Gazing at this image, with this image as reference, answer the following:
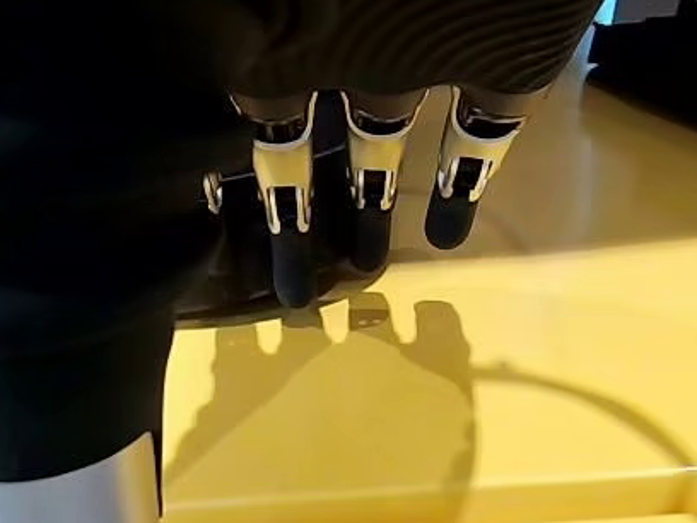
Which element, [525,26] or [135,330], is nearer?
[135,330]

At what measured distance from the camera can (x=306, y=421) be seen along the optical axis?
0.137m

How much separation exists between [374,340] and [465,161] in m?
0.058

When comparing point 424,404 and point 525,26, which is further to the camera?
point 424,404

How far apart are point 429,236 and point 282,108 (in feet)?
0.216

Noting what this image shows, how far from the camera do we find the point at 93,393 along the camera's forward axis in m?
0.062

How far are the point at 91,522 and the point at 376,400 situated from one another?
0.086 metres

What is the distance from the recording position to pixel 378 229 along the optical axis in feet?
0.589

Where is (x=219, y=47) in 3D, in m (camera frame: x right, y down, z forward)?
(-0.013, -0.021, 0.057)

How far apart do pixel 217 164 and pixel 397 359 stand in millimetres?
108

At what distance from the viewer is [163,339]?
6.9 centimetres

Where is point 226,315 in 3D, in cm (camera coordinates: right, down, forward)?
(-4.1, 1.8, 18.1)

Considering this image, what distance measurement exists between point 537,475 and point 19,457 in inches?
4.17

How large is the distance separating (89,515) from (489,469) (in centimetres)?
8.9

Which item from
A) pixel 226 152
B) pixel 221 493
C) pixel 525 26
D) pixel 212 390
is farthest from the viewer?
pixel 212 390

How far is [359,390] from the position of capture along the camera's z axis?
14.7cm

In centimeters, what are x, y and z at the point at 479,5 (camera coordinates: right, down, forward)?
(1.8, -3.4, 8.0)

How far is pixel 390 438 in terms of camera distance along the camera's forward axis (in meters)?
0.130

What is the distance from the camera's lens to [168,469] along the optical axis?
0.125m

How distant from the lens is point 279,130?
0.469 feet

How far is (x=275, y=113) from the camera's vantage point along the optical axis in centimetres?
13.5

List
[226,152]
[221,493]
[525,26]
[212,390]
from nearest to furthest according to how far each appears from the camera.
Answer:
[226,152] → [525,26] → [221,493] → [212,390]

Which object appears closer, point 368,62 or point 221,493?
point 368,62
